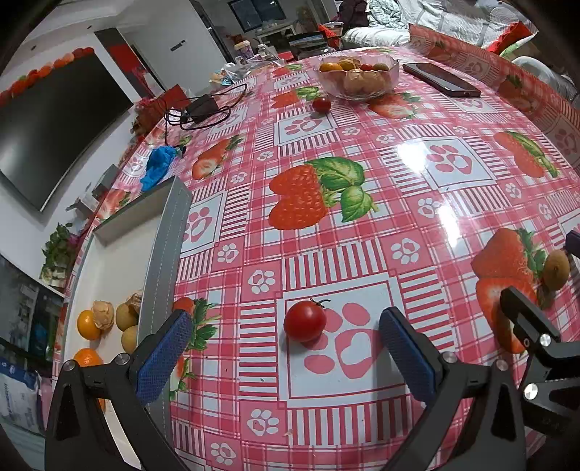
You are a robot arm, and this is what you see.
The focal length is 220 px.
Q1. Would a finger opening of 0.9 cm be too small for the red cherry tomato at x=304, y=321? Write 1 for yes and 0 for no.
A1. 1

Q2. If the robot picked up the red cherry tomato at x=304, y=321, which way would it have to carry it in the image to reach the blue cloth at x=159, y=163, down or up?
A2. up

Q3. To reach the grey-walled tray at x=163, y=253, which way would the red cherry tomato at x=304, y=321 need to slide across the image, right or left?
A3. left

